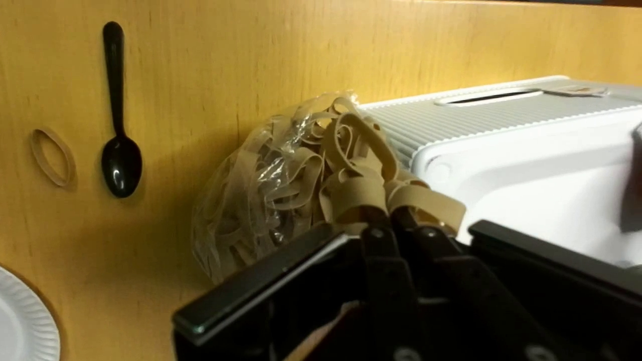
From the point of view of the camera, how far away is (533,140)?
0.252 metres

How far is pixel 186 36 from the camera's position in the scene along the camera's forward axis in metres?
0.332

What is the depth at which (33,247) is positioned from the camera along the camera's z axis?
359 mm

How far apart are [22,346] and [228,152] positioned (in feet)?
0.968

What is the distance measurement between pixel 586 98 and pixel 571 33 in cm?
15.0

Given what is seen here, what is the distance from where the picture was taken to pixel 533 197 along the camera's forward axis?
0.900 ft

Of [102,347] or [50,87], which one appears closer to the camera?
[50,87]

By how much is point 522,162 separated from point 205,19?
287 mm

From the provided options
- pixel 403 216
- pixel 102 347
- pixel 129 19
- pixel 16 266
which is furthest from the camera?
pixel 102 347

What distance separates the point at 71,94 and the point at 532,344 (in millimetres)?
383

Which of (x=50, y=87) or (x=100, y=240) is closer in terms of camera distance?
(x=50, y=87)

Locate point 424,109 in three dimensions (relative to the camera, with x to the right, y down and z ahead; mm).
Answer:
(97, -67, 344)

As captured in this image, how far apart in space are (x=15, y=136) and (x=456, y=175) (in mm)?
375

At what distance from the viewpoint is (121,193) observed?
342 mm

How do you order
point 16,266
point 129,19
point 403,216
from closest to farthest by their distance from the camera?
point 403,216
point 129,19
point 16,266

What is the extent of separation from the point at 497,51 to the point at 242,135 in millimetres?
286

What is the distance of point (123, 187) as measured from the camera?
13.43 inches

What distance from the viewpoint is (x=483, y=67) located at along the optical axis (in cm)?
39.8

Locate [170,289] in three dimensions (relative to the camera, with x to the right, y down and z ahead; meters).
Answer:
(-0.162, 0.118, 0.399)

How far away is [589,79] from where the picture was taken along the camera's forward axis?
42.8cm

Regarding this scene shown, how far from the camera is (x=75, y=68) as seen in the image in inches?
12.72

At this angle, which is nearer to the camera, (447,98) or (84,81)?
(84,81)

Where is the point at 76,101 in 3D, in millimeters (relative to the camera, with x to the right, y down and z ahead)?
(-218, -72, 330)
